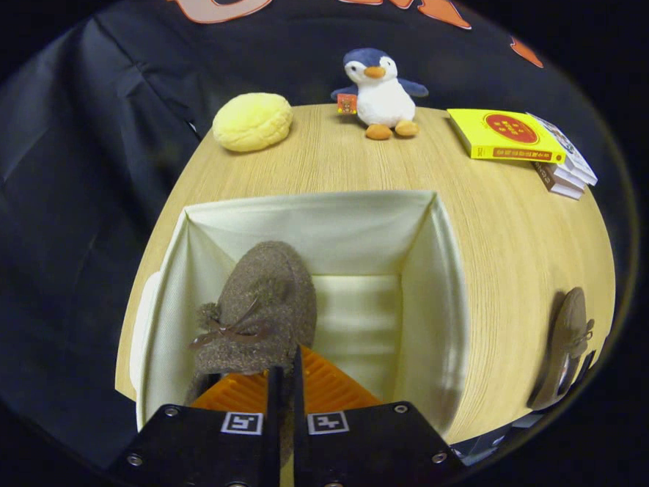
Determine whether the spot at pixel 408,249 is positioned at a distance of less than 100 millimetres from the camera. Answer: no
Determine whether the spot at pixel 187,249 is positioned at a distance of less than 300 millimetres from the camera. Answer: yes
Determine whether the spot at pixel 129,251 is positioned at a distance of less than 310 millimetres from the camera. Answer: no
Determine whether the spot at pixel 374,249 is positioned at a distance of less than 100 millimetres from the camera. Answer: no
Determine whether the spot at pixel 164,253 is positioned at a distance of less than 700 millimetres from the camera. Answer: yes
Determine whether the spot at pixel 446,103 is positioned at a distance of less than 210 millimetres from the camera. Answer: no
